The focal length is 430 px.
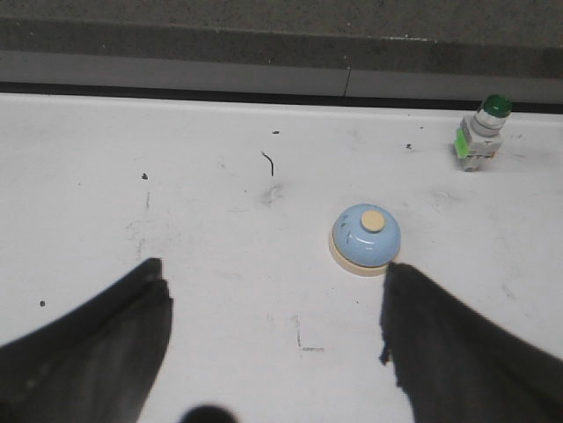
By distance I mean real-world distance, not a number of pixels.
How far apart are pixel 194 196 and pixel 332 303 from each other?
0.164m

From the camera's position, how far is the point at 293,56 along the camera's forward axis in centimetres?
44.5

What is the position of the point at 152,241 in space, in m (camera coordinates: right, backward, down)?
(-0.116, -0.386, 0.045)

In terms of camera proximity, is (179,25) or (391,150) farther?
(391,150)

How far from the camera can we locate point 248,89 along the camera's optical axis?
19.42 inches

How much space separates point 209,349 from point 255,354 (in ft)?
0.117

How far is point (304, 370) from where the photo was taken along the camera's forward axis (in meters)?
0.330

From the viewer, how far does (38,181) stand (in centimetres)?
41.6

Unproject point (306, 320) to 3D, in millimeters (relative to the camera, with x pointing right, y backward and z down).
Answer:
(20, -353, 105)

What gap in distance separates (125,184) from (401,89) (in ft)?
1.019

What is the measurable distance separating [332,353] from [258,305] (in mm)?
71

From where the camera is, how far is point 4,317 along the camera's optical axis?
0.340m

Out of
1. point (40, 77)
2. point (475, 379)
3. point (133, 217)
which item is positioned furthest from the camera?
point (40, 77)

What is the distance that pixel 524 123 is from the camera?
503 millimetres

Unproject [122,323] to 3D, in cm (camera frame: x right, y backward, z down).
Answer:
(-3.1, -8.5, 2.6)

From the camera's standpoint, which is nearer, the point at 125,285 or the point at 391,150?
the point at 125,285

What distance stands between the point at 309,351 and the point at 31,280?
0.768ft

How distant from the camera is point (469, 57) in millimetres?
442

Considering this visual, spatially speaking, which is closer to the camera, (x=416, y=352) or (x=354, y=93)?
(x=416, y=352)

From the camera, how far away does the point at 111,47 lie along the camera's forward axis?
1.435 feet

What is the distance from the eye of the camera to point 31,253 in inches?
14.68

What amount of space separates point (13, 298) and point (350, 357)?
10.73 inches

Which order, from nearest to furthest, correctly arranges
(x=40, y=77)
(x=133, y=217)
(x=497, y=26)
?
(x=133, y=217), (x=497, y=26), (x=40, y=77)
